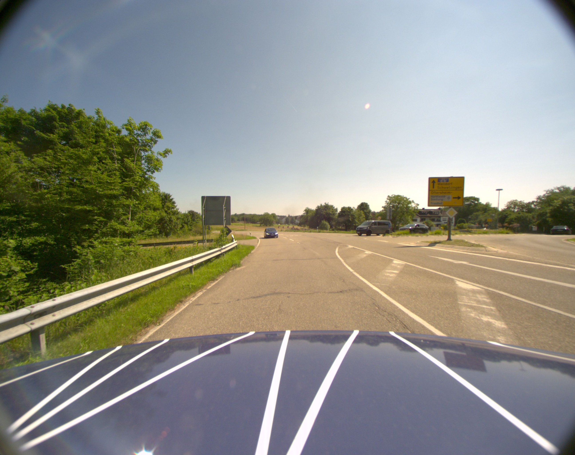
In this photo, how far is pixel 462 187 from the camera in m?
13.5

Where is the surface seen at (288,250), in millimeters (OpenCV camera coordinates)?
(-9, 1442, 14174)

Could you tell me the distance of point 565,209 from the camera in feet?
146

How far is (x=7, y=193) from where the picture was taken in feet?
24.6

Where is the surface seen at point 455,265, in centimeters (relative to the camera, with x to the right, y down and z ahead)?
(597, 129, 723)

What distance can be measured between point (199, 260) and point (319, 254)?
6.56 meters

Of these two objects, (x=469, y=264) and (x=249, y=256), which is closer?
(x=469, y=264)

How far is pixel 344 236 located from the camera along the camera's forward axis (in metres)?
23.6

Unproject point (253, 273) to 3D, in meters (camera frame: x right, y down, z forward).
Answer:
(-1.35, 1.64, 7.62)

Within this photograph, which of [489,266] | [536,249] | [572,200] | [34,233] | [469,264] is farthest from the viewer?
[572,200]

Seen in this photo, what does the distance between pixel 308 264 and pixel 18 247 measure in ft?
35.0

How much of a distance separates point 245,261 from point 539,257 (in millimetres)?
12579

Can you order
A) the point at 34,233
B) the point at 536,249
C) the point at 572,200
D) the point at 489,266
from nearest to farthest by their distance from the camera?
the point at 489,266 → the point at 34,233 → the point at 536,249 → the point at 572,200

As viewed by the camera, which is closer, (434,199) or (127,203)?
(127,203)

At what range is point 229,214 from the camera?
46.0 ft

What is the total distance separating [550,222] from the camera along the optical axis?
190 feet

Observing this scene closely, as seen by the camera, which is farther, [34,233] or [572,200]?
[572,200]

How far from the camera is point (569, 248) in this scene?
37.8ft

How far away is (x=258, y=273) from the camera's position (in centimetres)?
761

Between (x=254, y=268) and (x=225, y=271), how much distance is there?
1292 millimetres

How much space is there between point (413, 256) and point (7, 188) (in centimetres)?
1642

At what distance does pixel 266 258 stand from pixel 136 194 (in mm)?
9043

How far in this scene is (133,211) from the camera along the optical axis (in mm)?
11146
